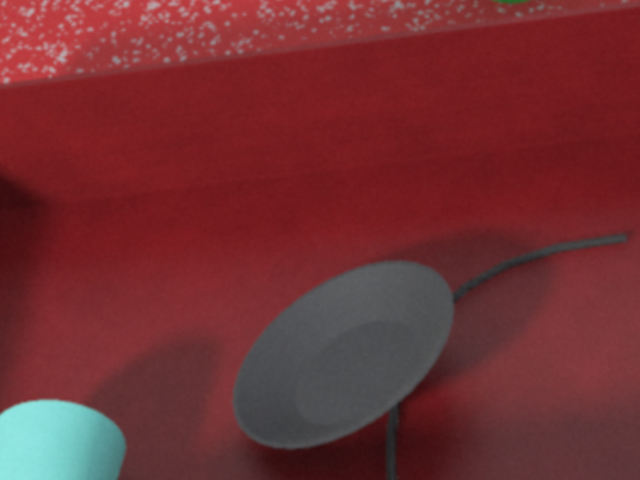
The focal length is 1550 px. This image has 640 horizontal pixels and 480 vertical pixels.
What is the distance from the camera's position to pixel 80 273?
3.701 ft

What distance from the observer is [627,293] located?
100.9 cm

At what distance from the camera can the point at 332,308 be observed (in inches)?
40.68

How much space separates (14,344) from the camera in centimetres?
109.3

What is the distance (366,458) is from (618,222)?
0.810 ft

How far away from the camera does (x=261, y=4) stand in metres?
1.312

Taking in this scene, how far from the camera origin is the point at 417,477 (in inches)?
37.20

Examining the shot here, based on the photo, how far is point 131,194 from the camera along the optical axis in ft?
3.855

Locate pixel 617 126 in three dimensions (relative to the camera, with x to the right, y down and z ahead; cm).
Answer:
(21.4, -8.1, 110.4)

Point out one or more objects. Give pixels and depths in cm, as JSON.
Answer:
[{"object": "plate", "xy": [342, 354], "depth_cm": 100.7}]

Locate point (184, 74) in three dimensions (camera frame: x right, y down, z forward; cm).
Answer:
(-9.5, -11.6, 108.6)

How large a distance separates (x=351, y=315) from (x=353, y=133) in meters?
0.158

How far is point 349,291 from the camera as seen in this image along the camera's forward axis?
3.386 feet

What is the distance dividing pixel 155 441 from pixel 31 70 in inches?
16.98
